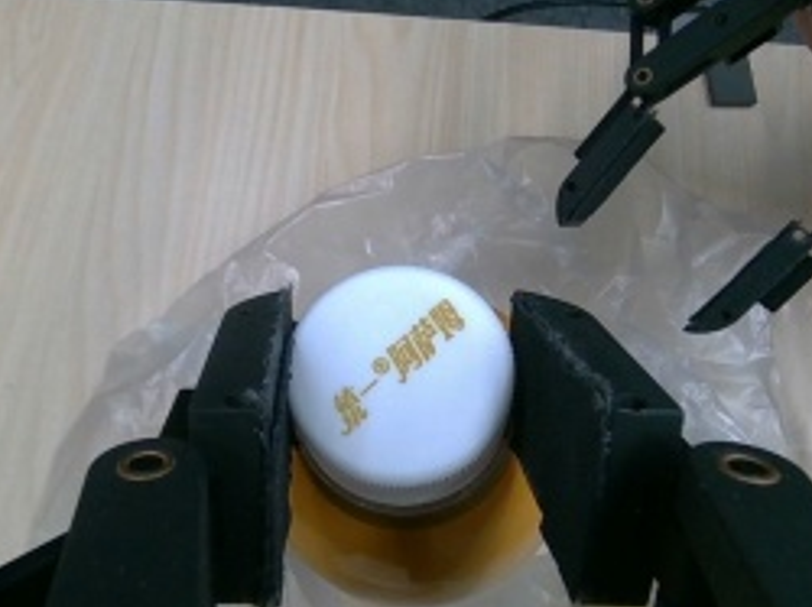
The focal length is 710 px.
**Width across the bottle, please.**
I'd put it at 2.7 centimeters.

**How far does the plastic bag lie from the point of view of this shot?**
Its depth is about 28.4 centimeters.

**Looking at this photo, what's the depth of the white cap?**
The depth is 9.4 centimeters.

**At what distance from the camera does the bottle appear?**
Roughly 9.6 centimeters from the viewpoint.

